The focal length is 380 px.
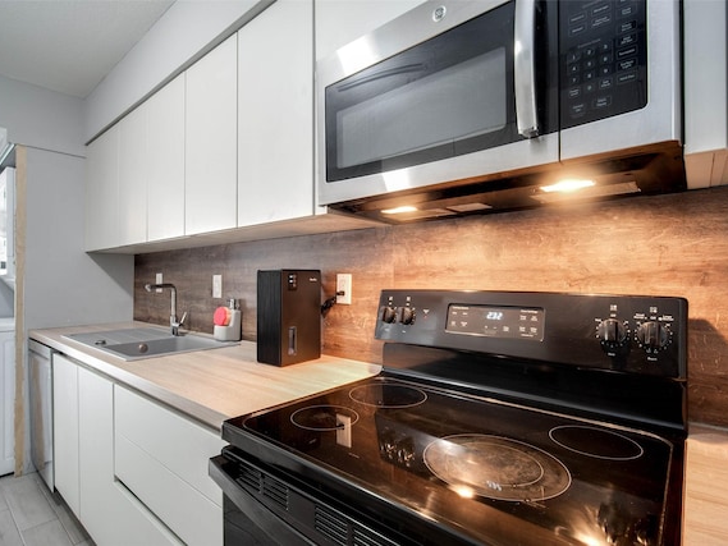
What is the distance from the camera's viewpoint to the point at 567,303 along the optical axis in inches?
34.2

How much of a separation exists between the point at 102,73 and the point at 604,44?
2.71m

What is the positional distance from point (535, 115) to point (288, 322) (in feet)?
3.23

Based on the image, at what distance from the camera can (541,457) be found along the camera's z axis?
2.18 feet

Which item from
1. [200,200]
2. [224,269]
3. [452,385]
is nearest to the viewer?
[452,385]

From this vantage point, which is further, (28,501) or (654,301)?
(28,501)

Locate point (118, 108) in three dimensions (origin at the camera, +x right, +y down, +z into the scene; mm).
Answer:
(-1400, -938, 2126)

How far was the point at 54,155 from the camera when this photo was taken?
2468 mm

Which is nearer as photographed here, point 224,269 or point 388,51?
point 388,51

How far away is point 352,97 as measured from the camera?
0.96 metres

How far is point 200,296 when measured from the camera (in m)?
2.15

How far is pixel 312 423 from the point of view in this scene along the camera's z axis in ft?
2.67

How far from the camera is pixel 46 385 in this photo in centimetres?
204

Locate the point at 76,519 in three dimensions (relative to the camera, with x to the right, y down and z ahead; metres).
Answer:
(-1.44, 1.23, 1.86)

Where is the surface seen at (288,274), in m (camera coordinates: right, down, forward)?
(-0.27, 0.00, 1.33)

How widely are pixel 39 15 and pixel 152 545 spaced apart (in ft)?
7.62

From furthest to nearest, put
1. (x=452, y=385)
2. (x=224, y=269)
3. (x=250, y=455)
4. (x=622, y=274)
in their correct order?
(x=224, y=269) > (x=452, y=385) > (x=622, y=274) > (x=250, y=455)

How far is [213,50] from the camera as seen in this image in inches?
58.8

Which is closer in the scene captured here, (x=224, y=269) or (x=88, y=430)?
(x=88, y=430)

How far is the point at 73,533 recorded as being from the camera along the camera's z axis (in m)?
1.77

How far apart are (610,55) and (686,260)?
0.48 meters

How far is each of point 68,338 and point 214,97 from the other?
4.94 ft

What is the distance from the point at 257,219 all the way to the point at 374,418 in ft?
2.48
